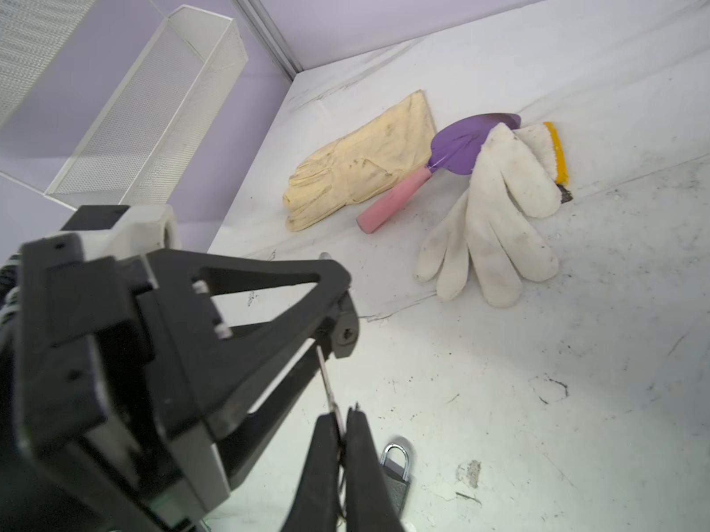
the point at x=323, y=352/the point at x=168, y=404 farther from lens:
the point at x=323, y=352
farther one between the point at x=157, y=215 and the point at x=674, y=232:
the point at x=674, y=232
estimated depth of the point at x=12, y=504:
6.4 cm
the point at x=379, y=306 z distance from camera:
33.9 cm
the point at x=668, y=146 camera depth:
26.8 cm
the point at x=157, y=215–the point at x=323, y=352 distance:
11.1 cm
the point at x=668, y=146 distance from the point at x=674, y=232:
7.8 cm
